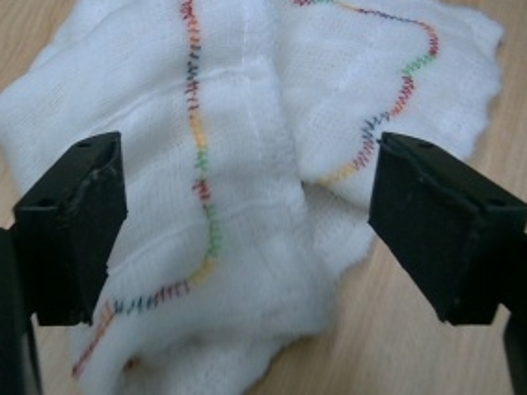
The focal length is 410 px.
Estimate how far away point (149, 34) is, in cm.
14.5
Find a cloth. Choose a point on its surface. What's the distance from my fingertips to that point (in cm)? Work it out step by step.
Where the fingertips would meet: pixel (239, 154), depth: about 10.8 cm
Cloth: pixel (250, 58), depth: about 14.2 cm
Ahead = object depth - fingertip depth = 14.2 - 10.8 = 3.4 cm
Right of the fingertips: about 0.5 cm
Down from the fingertips: about -3.5 cm
Straight-line distance = sqrt(ahead^2 + right^2 + down^2) = sqrt(3.4^2 + 0.5^2 + (-3.5)^2) = 4.9 cm
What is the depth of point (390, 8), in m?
0.18
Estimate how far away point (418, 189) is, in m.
0.09
